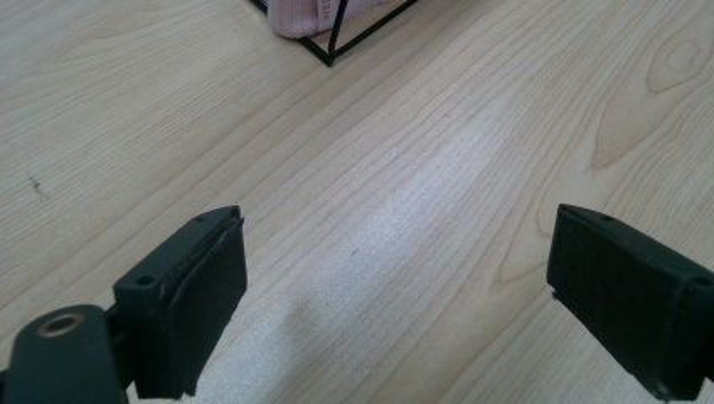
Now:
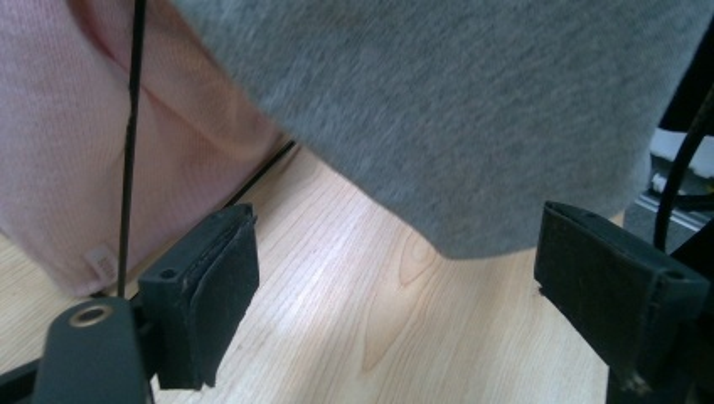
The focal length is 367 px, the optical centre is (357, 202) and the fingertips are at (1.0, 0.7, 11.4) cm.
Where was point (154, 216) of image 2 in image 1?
out of view
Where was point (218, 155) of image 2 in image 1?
out of view
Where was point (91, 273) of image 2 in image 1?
[312, 6]
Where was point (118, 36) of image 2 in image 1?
out of view
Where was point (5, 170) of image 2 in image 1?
out of view
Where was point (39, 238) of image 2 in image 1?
out of view
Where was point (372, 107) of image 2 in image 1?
out of view
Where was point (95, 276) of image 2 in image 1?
[314, 11]
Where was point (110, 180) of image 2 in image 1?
out of view
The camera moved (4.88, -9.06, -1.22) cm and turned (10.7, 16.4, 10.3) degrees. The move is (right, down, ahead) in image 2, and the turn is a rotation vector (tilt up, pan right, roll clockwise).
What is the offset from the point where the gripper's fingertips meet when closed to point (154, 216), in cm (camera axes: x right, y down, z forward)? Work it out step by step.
In image 1: out of view, so can't triangulate
Depth by eye ≈ 19.8 cm
Right of the camera ≈ -11.1 cm
Down from the camera ≈ 0.8 cm
Offset = (right, down, depth) − fingertips = (-11.1, 0.8, 19.8) − (1.0, 0.7, 11.4) = (-12.1, 0.1, 8.4) cm
Between the fingers? no
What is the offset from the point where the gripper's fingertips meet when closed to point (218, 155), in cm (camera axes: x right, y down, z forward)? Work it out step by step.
In image 1: out of view, so can't triangulate
Depth by eye ≈ 21.2 cm
Right of the camera = (x − centre x) × depth / focal length = (218 − 357) × 21.2 / 367 = -8.0 cm
Down from the camera = (y − centre y) × depth / focal length = (155 − 202) × 21.2 / 367 = -2.7 cm
Offset = (right, down, depth) − fingertips = (-8.0, -2.7, 21.2) − (1.0, 0.7, 11.4) = (-9.0, -3.4, 9.8) cm
Between the fingers? no
